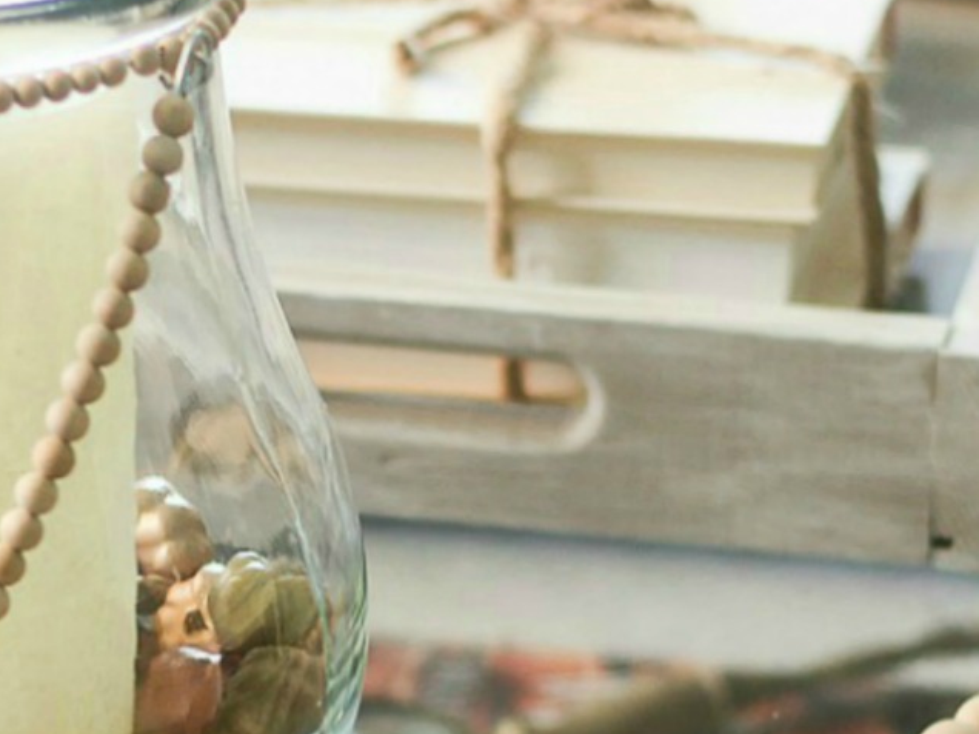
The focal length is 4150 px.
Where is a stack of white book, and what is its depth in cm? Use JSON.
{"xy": [582, 136], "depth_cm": 118.8}
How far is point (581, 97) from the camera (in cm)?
121.2
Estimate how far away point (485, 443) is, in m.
1.200
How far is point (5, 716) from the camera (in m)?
0.902
